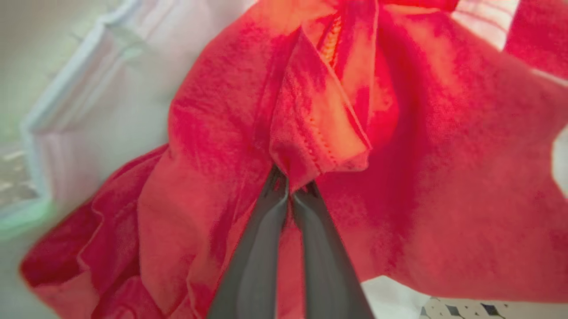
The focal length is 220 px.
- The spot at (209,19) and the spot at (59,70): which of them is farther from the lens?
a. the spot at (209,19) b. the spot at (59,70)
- a.
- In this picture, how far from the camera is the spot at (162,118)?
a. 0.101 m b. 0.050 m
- a.
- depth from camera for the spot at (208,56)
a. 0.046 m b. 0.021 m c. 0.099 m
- c.
